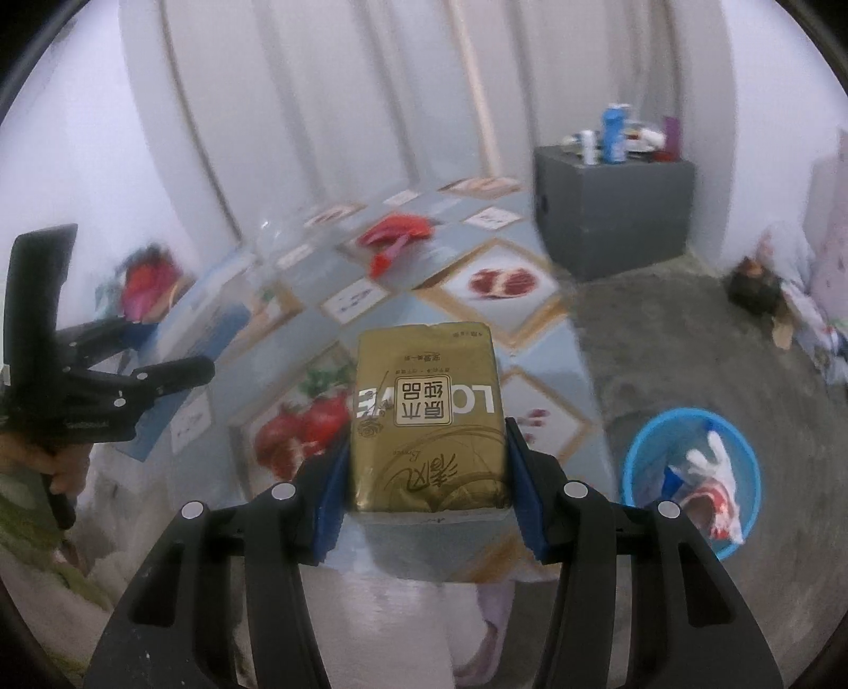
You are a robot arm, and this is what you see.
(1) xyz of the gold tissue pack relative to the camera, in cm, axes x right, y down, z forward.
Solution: (-0.2, 2.3, 10.1)
